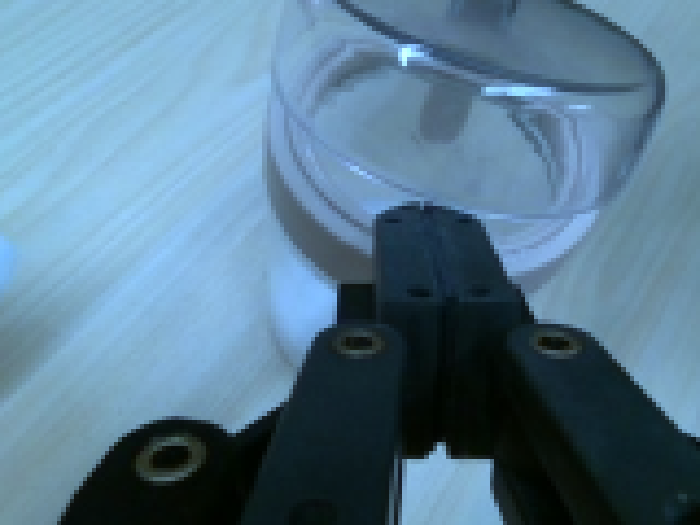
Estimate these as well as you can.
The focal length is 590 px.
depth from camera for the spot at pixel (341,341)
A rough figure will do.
3 inches
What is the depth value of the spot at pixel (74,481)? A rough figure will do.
7 inches
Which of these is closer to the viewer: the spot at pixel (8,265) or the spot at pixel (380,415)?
The spot at pixel (380,415)
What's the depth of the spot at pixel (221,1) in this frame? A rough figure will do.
11 inches
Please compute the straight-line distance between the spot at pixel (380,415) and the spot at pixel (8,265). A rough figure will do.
4 inches
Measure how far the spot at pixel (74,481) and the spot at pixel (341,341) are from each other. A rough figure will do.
5 inches
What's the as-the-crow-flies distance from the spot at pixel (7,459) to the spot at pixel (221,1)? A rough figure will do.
9 inches
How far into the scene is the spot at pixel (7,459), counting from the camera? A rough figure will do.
7 inches
